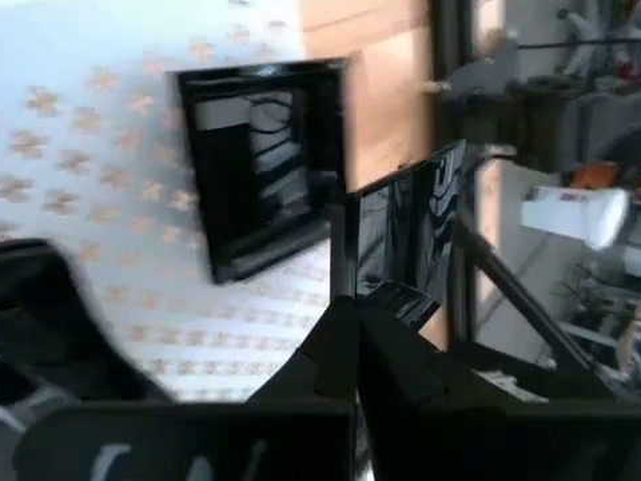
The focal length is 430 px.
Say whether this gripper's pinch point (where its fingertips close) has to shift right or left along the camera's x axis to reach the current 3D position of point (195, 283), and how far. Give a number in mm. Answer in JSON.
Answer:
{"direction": "left", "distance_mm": 52}

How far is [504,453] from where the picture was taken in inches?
1.46

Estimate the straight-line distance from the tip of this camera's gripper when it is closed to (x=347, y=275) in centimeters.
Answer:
1.2

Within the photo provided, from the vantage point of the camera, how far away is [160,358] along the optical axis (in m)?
0.144

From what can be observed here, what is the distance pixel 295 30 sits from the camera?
0.157 m

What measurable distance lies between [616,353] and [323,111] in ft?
18.813

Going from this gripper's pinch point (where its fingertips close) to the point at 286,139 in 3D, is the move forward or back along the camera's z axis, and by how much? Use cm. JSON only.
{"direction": "forward", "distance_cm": 3.4}

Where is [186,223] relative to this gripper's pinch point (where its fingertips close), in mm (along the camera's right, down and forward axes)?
(-53, -26, 32)

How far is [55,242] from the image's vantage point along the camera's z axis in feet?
0.375

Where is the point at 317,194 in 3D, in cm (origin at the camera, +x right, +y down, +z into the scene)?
(-0.1, -1.7, 15.8)

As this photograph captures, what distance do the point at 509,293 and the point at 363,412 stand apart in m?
0.530

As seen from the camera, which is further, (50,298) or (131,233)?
(131,233)

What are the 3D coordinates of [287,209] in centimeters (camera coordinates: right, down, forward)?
(-1.1, -1.1, 15.0)

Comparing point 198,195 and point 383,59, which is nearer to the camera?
point 198,195

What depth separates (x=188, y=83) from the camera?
111 mm

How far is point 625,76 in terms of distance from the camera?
325.0 centimetres

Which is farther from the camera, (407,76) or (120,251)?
(407,76)

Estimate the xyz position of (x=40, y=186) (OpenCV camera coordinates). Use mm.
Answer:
(-71, -14, 109)

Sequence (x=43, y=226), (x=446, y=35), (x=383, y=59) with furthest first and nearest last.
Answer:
1. (x=446, y=35)
2. (x=383, y=59)
3. (x=43, y=226)

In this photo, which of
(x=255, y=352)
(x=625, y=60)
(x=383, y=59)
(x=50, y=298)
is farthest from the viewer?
(x=625, y=60)

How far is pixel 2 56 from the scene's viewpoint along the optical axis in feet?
0.320

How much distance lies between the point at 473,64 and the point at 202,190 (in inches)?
18.50

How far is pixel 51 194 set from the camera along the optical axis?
111 millimetres

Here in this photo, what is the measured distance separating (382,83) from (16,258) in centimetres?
39.6

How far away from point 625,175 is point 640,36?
109.7 cm

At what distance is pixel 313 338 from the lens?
80 millimetres

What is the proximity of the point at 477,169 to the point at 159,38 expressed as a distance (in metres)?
0.503
